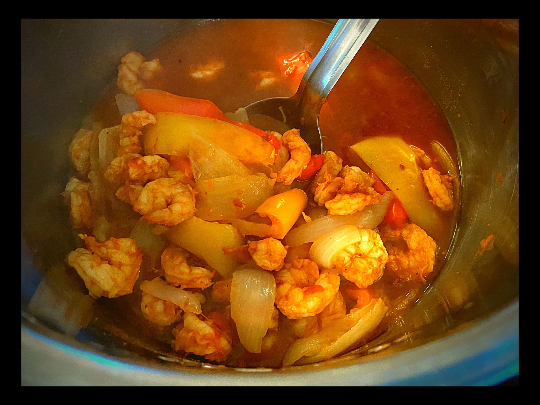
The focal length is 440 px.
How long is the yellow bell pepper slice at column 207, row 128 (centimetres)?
approximately 5.9 centimetres
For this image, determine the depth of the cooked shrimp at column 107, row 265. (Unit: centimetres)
approximately 17.7 centimetres
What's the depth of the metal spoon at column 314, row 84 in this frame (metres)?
approximately 0.215 metres
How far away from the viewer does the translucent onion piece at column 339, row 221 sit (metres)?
approximately 0.196 metres
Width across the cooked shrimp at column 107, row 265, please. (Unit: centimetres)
approximately 3.0 centimetres
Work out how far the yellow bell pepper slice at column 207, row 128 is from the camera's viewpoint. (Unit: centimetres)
approximately 19.8 centimetres
